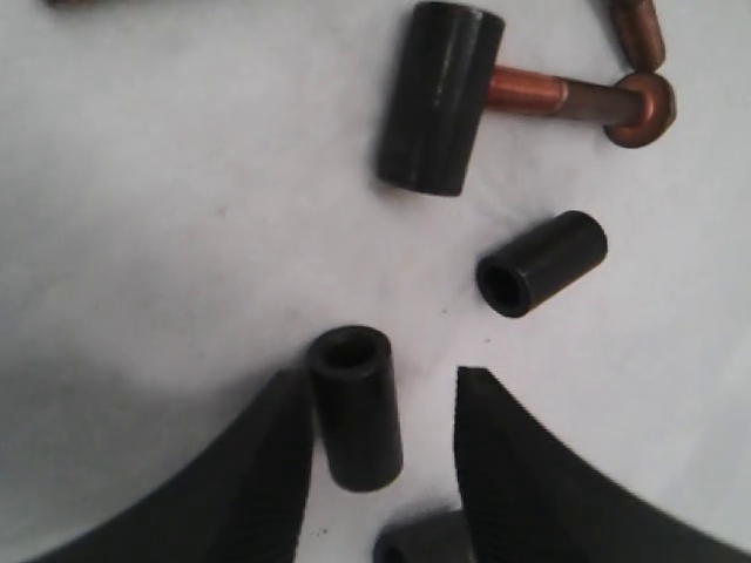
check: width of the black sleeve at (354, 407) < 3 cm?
yes

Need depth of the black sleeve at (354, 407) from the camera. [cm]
roughly 11.4 cm

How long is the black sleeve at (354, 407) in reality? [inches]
roughly 1.4 in

